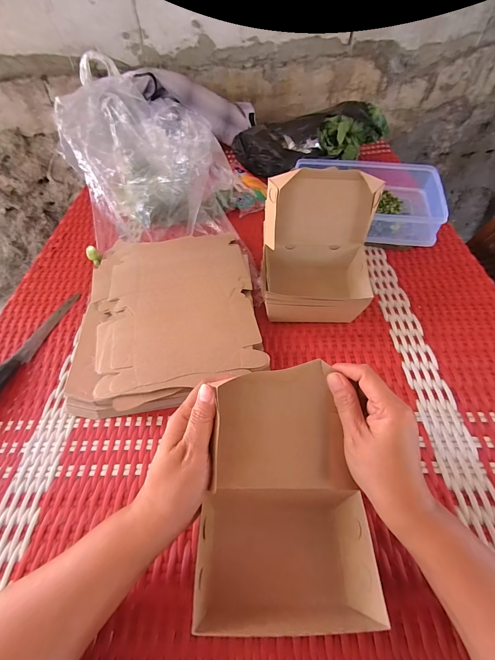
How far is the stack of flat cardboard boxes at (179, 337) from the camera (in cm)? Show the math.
Endpoints: (70, 361), (269, 361)
Actual size ≈ 30.8 cm
Apparent size = 269 - 70 = 199 px
Focal length ≈ 300 px
Depth = focal length * actual size / apparent size = 300 * 30.8 / 199 = 46.4 cm
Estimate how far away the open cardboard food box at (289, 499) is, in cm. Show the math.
Endpoints: (295, 366), (293, 636)
Actual size ≈ 22.9 cm
Apparent size = sqrt((295 - 293)^2 + (636 - 366)^2) = 270 px
Depth = focal length * actual size / apparent size = 300 * 22.9 / 270 = 25.4 cm
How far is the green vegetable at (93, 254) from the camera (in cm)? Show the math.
Endpoints: (87, 247), (99, 264)
Actual size ≈ 4.0 cm
Apparent size = sqrt((99 - 87)^2 + (264 - 247)^2) = 21 px
Depth = focal length * actual size / apparent size = 300 * 4.0 / 21 = 57.1 cm
